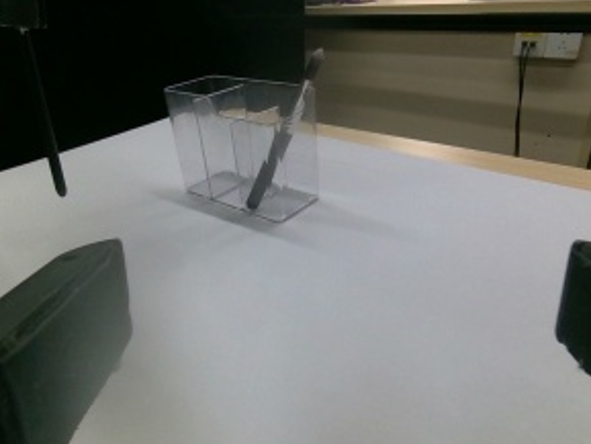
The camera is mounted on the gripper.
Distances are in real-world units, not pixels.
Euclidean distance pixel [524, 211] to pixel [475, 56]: 121 centimeters.
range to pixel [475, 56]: 139 centimeters.
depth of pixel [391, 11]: 119 centimeters.
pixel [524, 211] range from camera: 36 centimeters.
